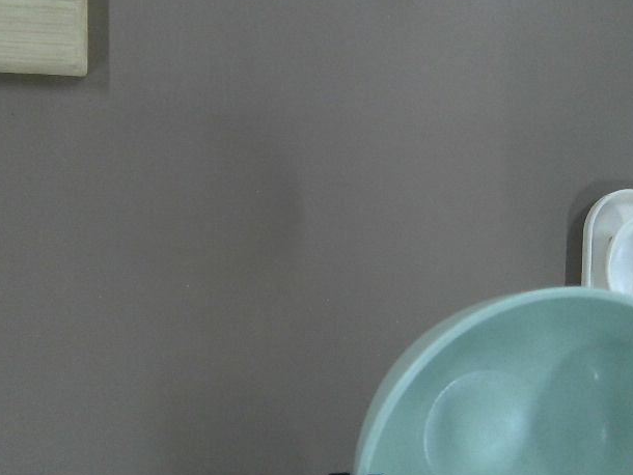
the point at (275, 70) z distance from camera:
13 inches.
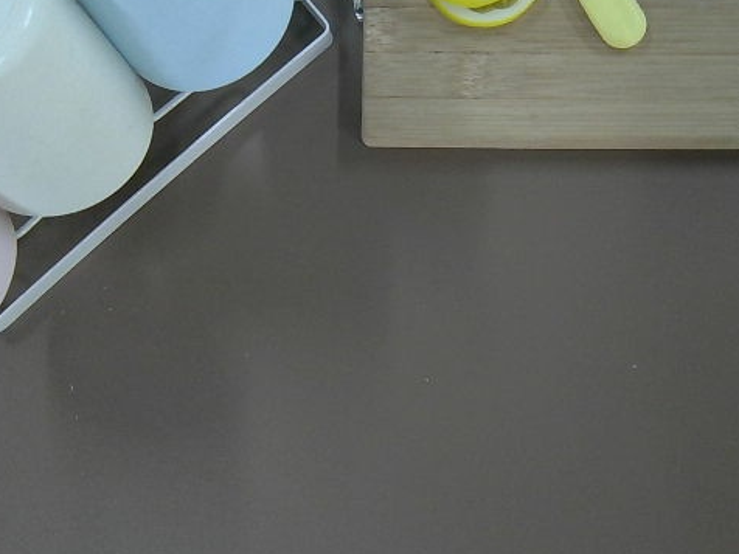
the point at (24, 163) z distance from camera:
10 inches.
